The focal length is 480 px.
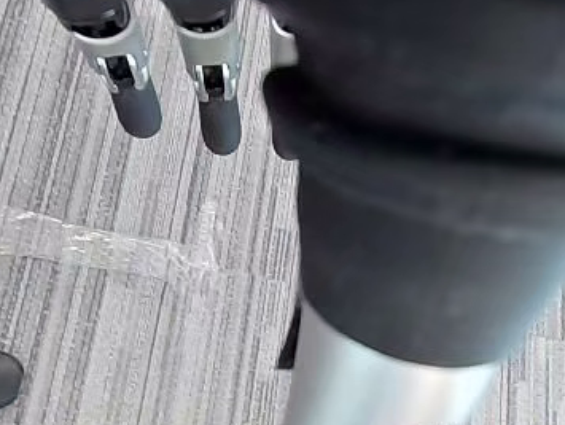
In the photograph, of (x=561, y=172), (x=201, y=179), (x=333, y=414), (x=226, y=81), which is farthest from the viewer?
(x=201, y=179)

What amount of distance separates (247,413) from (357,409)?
604 mm

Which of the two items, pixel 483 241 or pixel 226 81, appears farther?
pixel 226 81

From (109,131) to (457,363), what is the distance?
1.999ft

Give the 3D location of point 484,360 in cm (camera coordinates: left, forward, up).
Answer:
(-2.6, 6.1, -1.9)

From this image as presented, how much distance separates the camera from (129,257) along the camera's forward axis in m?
0.591

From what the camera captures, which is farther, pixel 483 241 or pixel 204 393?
pixel 204 393

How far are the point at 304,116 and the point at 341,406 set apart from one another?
40 millimetres

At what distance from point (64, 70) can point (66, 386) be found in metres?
0.377

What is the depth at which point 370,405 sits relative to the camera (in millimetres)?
64

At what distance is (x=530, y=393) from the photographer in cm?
86.3

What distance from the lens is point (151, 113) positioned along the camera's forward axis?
0.178 metres

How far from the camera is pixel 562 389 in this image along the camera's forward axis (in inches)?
35.77

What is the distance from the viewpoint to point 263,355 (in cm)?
64.2

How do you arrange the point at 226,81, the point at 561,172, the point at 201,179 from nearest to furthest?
1. the point at 561,172
2. the point at 226,81
3. the point at 201,179

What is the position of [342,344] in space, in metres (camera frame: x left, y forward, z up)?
(-0.008, 0.061, -0.017)

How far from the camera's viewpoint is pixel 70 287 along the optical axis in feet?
1.831

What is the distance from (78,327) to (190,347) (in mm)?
135

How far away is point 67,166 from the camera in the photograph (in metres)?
0.580

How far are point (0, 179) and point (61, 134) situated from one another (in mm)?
85

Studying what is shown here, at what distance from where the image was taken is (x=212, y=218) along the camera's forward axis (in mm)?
644

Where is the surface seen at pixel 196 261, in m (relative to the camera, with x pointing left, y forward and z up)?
(0.112, 0.624, -0.065)

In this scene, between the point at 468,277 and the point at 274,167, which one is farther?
the point at 274,167
